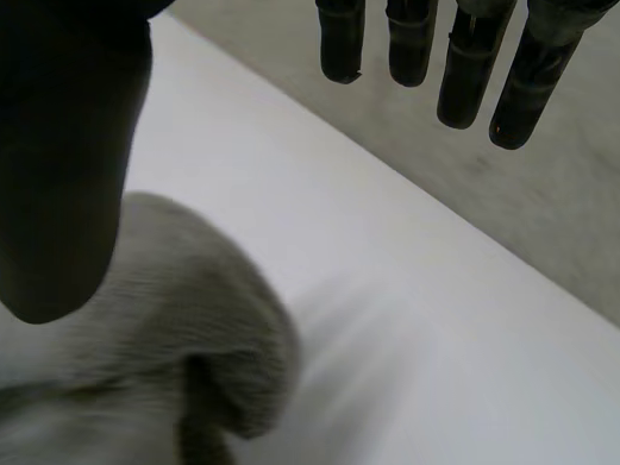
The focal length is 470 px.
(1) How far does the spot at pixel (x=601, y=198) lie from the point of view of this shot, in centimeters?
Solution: Roughly 55.1 cm.
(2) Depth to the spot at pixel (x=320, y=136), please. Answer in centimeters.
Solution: Roughly 64.4 cm.
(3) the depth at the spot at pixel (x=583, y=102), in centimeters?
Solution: Roughly 53.7 cm.
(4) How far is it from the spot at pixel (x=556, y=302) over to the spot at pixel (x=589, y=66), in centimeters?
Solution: Roughly 27.4 cm.
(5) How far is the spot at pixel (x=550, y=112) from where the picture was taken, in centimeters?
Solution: Roughly 55.6 cm.
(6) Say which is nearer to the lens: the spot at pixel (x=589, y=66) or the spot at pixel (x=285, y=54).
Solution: The spot at pixel (x=589, y=66).
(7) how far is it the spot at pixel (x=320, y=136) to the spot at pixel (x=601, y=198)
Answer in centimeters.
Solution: Roughly 35.9 cm.
